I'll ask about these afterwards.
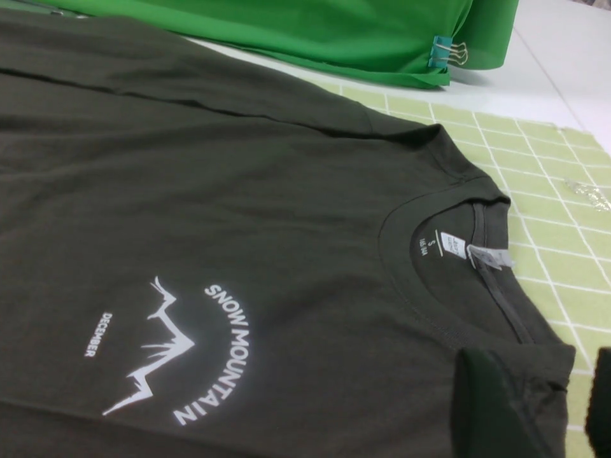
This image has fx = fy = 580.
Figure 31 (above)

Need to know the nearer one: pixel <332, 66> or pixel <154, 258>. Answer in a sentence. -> Pixel <154, 258> is in front.
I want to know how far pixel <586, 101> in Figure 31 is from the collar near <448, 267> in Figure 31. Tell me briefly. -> Best guess: 0.460 m.
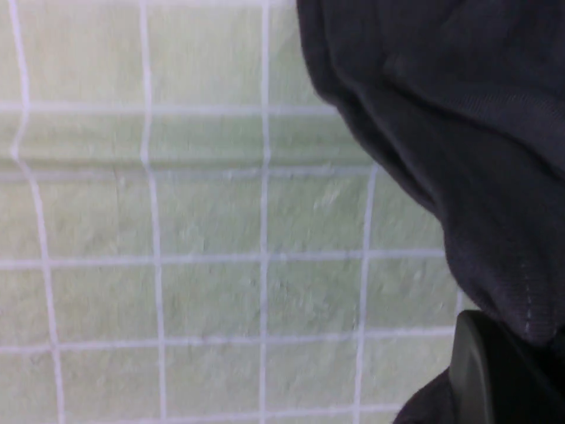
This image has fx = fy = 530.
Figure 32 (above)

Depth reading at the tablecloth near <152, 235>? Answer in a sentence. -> It's about 0.238 m away.
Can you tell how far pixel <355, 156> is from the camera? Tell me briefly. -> Looks like 0.234 m.
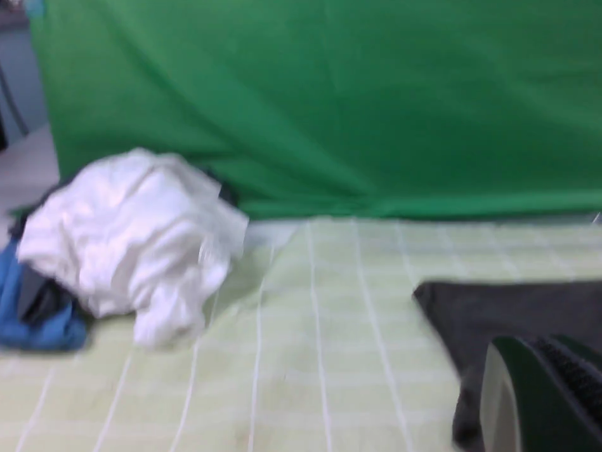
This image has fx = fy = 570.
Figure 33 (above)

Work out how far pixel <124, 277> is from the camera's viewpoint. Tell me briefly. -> Close to 0.457 m.
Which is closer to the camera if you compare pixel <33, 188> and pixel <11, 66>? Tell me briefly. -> Should be pixel <33, 188>.
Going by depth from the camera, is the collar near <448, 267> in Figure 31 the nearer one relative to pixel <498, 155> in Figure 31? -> Yep.
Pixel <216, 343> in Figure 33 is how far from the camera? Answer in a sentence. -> The depth is 0.433 m.
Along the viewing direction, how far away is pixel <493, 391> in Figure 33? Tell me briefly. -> 0.109 m.
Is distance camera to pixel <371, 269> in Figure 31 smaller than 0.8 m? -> Yep.
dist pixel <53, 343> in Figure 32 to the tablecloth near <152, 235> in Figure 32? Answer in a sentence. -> It comes to 0.070 m.
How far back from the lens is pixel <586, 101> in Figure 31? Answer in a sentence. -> It's roughly 0.715 m from the lens.
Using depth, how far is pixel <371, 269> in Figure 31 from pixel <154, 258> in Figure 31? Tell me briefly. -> Looks like 0.133 m.
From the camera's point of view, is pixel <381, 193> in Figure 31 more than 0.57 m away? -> Nope.
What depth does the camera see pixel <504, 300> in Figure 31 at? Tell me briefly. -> Close to 0.367 m.
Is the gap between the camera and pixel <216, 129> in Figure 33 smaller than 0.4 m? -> Nope.
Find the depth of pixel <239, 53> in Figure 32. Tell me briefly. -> About 0.219 m.
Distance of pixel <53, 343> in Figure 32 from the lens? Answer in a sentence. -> It's 0.248 m away.
